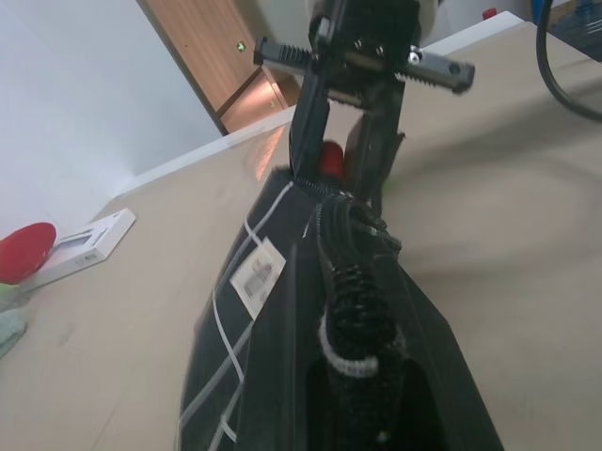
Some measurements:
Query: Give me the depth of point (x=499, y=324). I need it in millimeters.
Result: Around 164 mm
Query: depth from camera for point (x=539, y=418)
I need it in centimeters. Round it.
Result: Around 13 cm
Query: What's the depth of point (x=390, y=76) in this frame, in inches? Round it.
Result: Around 7 in
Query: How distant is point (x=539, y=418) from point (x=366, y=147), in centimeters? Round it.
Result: Around 12 cm
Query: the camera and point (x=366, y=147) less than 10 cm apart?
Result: No
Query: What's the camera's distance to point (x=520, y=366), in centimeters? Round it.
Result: Around 15 cm
